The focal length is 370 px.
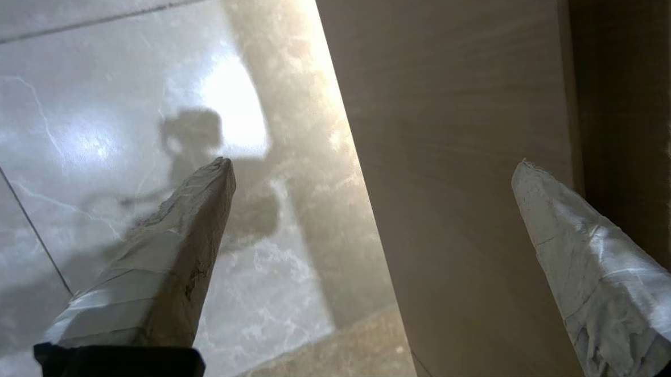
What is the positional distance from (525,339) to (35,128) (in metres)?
0.592

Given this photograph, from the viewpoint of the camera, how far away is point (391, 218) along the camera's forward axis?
33.5 cm

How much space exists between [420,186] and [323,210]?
365 mm

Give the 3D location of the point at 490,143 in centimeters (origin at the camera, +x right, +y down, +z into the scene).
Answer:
(7.4, -2.2, 17.3)

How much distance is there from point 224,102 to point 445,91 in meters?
0.417

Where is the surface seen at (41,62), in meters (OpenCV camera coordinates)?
(-0.371, -0.159, 0.474)

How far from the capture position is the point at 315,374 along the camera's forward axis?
588 mm

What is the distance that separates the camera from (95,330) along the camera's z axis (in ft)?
0.216

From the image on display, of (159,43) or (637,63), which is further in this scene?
(159,43)

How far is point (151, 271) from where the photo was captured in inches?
3.05

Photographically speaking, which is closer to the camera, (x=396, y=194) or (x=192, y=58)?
(x=396, y=194)

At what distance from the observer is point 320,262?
62.5 centimetres

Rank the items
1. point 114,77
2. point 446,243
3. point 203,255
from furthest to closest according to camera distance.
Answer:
point 114,77
point 446,243
point 203,255

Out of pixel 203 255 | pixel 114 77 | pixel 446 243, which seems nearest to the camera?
pixel 203 255

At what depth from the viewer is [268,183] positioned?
0.578 meters

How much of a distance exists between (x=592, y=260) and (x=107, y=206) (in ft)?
1.910

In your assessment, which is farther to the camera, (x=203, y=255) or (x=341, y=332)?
(x=341, y=332)

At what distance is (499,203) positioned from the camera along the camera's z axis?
0.176m

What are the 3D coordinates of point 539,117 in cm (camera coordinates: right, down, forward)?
(7.9, -2.7, 14.0)

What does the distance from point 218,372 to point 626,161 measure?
0.664 meters

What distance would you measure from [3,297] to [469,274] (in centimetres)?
61.5

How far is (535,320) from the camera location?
17.7 cm

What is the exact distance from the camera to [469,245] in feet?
0.709
